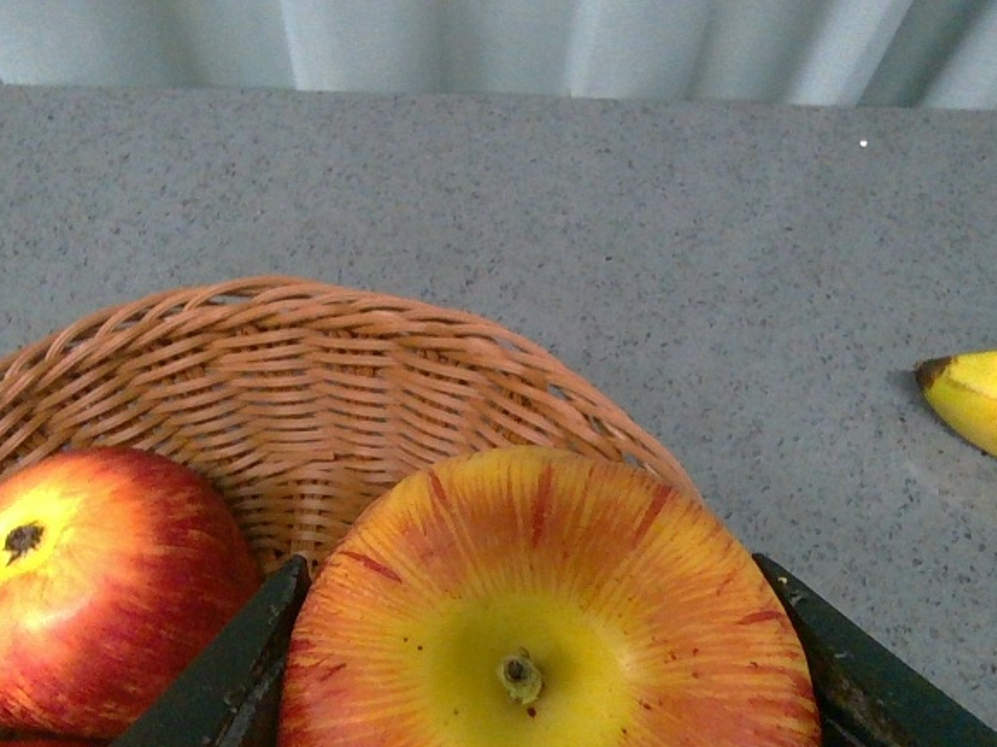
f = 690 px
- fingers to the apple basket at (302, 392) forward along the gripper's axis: 111 millimeters
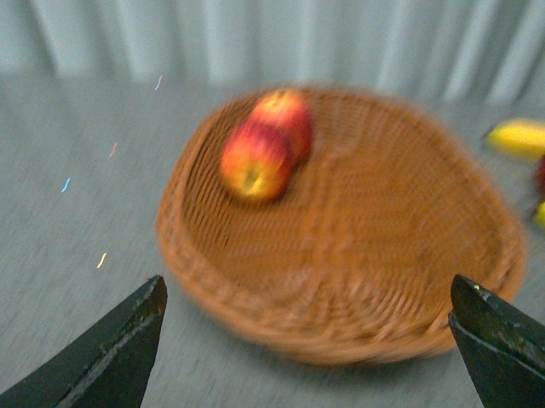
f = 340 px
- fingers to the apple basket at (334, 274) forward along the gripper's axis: 115 millimeters
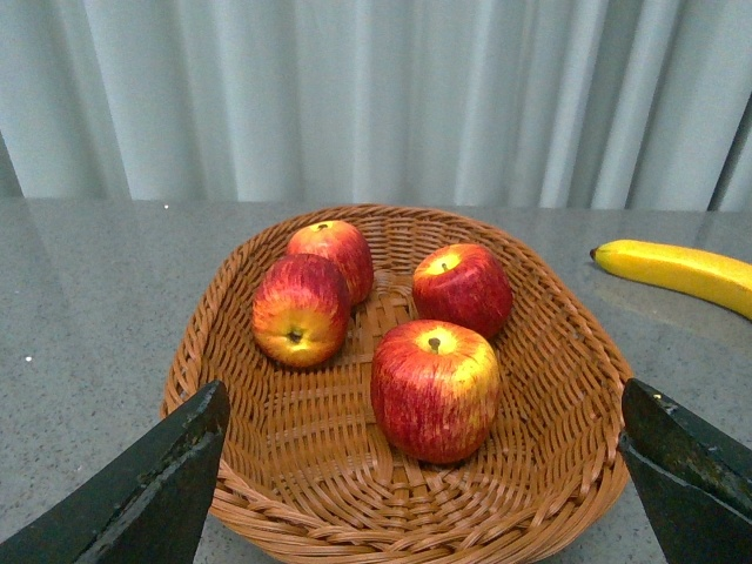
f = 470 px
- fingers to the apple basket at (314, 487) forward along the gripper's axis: 79 millimeters
